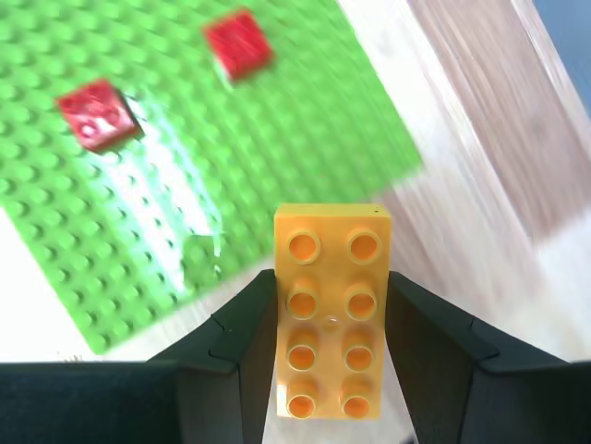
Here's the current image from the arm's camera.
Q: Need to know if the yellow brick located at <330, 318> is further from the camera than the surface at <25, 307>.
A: no
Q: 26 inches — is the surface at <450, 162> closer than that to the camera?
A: yes
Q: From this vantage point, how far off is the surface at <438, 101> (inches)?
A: 10.5
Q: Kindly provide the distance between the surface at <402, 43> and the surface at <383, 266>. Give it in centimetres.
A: 22.1
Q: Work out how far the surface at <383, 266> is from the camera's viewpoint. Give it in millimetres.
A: 99
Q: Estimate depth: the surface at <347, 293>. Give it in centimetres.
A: 9.8
